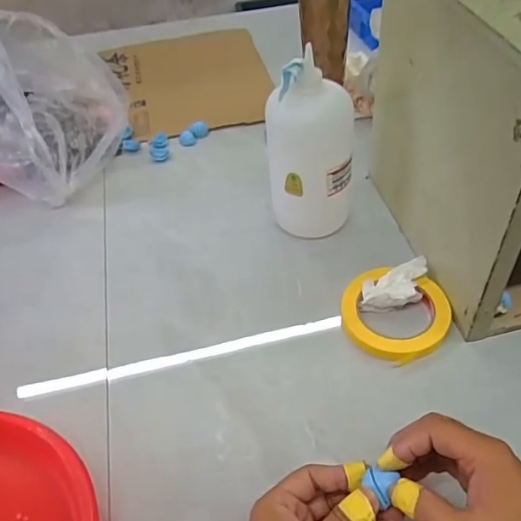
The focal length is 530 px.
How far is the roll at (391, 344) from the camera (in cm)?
54.7
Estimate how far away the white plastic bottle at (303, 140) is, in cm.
58.9
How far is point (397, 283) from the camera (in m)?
0.552
